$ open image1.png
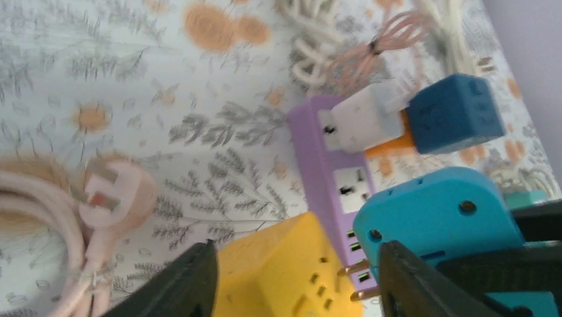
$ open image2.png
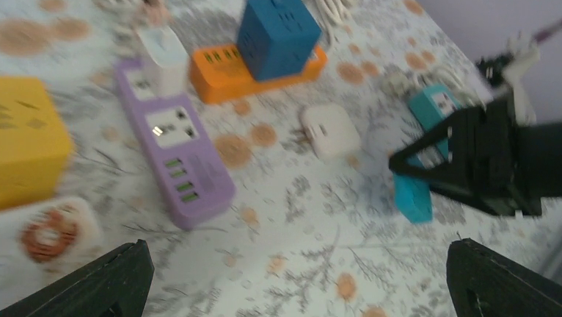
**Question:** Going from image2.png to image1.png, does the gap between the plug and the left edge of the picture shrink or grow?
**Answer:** Grow

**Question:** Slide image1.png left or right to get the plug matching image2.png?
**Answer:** Left

